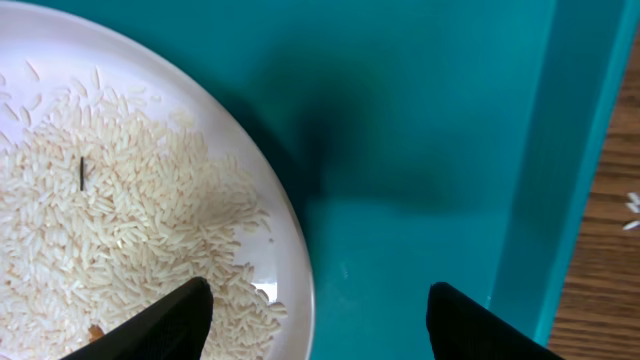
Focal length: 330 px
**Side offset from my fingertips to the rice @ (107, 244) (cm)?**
left 7.7

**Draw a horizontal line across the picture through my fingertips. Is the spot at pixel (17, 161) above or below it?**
above

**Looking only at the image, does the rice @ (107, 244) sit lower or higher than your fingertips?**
higher

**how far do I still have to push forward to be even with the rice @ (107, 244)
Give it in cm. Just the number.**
2.5

